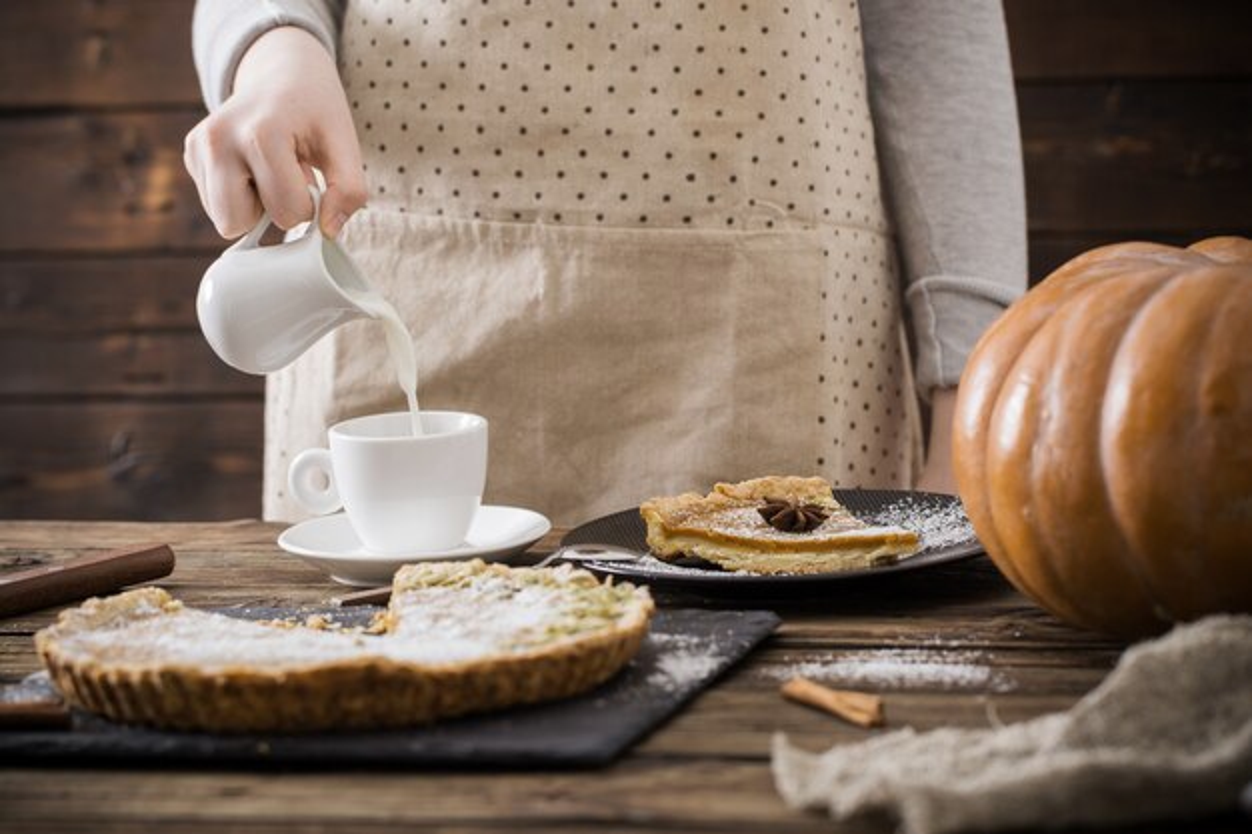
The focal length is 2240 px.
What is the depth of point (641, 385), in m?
1.46
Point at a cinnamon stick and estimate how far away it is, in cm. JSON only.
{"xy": [837, 703], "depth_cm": 90.7}
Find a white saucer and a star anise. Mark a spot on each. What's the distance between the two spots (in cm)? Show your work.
White saucer: pixel (379, 569), depth ≈ 114.5 cm
Star anise: pixel (793, 515), depth ≈ 114.4 cm
Gap in the image plane ≈ 21.4 cm
Depth gap = 114.5 − 114.4 = 0.1 cm
Straight-line distance = √(gap in the image plane² + depth gap²) = √(21.4² + 0.1²) = 21.4 cm
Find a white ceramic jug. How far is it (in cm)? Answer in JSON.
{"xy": [279, 297], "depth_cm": 119.6}
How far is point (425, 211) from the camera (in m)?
1.47
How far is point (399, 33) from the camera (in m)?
1.46
